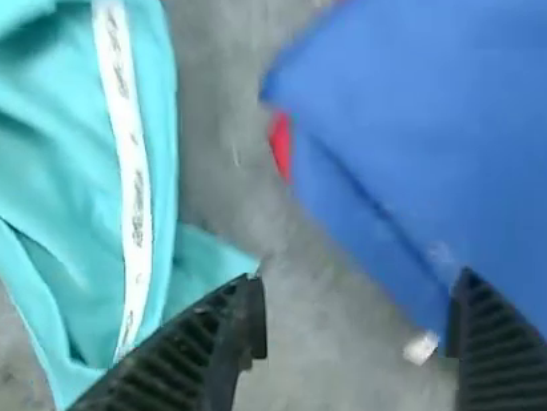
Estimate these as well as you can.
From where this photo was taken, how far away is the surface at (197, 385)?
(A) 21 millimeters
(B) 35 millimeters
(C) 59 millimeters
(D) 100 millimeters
D
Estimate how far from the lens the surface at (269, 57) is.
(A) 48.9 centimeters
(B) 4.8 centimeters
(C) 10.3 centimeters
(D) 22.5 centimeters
D
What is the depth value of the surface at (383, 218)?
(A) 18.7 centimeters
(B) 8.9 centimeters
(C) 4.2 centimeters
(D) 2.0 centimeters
A
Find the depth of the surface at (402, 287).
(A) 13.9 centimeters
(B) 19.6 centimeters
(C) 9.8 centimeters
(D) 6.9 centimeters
B
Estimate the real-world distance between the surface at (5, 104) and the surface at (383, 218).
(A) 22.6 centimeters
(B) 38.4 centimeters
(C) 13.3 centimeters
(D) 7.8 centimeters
C
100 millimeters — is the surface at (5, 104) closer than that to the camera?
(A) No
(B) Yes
A
